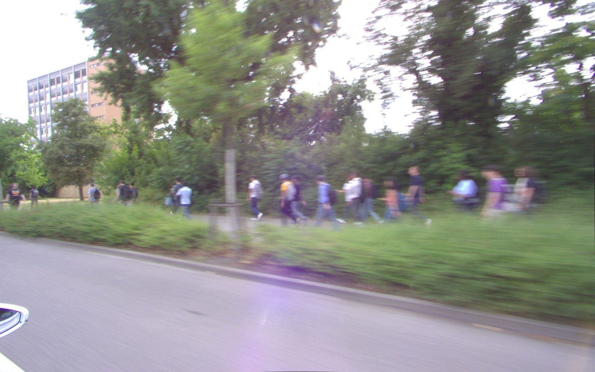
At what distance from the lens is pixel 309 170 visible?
1350cm

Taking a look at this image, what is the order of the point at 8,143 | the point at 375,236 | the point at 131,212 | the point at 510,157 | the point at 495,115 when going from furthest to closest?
the point at 8,143 → the point at 495,115 → the point at 510,157 → the point at 131,212 → the point at 375,236

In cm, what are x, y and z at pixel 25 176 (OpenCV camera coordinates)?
(-3709, -194, 4145)

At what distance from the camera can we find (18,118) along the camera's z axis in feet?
140

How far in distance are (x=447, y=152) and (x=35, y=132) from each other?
54.1 metres

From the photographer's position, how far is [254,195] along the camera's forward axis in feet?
38.9

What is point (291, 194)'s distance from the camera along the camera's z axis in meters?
9.68

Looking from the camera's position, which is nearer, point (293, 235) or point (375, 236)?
point (375, 236)

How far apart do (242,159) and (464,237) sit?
11787 millimetres

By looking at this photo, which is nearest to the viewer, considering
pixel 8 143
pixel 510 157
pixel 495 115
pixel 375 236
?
pixel 375 236

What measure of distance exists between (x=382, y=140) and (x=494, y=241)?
9137 mm

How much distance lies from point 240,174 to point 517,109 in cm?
1196

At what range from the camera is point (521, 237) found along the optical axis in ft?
12.1

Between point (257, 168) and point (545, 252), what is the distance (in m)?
11.5

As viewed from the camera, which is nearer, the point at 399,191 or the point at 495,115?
the point at 399,191

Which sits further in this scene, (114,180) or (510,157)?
(114,180)

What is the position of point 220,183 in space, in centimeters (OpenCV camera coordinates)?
(-384, -40, 1520)

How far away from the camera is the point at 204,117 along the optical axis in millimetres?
6042

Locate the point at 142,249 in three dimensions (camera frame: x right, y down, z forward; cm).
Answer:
(-376, 133, 733)

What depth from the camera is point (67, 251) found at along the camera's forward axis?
770 cm

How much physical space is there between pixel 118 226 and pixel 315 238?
17.4 feet

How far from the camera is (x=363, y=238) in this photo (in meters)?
4.87

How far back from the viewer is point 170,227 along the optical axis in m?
6.98
